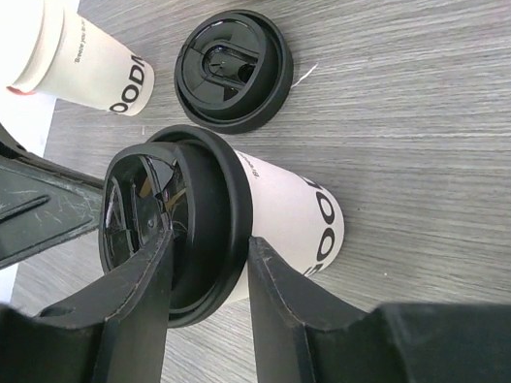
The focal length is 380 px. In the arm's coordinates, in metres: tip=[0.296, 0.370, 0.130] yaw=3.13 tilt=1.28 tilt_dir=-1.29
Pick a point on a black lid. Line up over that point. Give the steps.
Black lid: at (233, 72)
Going straight down, the gripper lands at: (209, 248)
Error right in the image ≈ -0.047 m (measured in the arm's xy plane; from this camera angle, the point appears right of the landing spot)
Error up in the image ≈ 0.139 m
Image right, in the arm's axes = (cos(yaw), sin(yaw)) = (cos(3.13), sin(3.13)) = (-1.000, 0.012)
Image up, in the arm's axes = (-sin(yaw), cos(yaw)) = (-0.012, -1.000)
Move = error right * image right + error up * image up = -0.047 * (-1.000, 0.012) + 0.139 * (-0.012, -1.000) = (0.045, -0.140) m
New position = tip + move = (0.296, 0.370) + (0.045, -0.140) = (0.341, 0.230) m
Distance to move = sqrt(0.045^2 + (-0.140)^2) = 0.147 m
Lined up already (within 0.02 m)? 0.147 >= 0.02, so no
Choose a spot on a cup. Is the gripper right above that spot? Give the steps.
Cup: at (183, 181)
Going straight down, the gripper lands at: (209, 248)
Error right in the image ≈ 0.002 m
Error up in the image ≈ 0.024 m
Image right, in the arm's axes = (cos(yaw), sin(yaw)) = (cos(3.13), sin(3.13)) = (-1.000, 0.012)
Image up, in the arm's axes = (-sin(yaw), cos(yaw)) = (-0.012, -1.000)
Move = error right * image right + error up * image up = 0.002 * (-1.000, 0.012) + 0.024 * (-0.012, -1.000) = (-0.002, -0.024) m
New position = tip + move = (0.296, 0.370) + (-0.002, -0.024) = (0.294, 0.346) m
Distance to move = sqrt((-0.002)^2 + (-0.024)^2) = 0.024 m
Lined up (within 0.02 m)? 0.024 >= 0.02, so no
